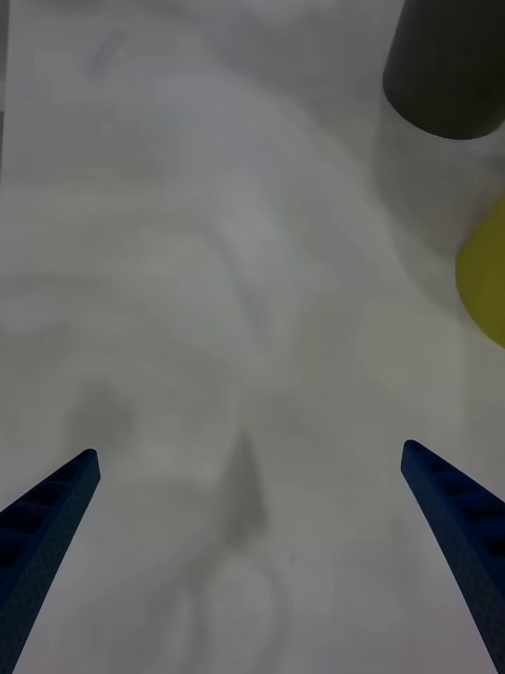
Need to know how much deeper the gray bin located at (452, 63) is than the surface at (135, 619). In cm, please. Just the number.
14.2
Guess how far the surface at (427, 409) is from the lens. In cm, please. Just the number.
34.7
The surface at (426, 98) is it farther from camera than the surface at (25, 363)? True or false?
True
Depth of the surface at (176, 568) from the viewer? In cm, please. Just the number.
28.0
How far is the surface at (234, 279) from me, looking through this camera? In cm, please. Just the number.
36.7
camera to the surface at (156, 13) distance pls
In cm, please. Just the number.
50.8
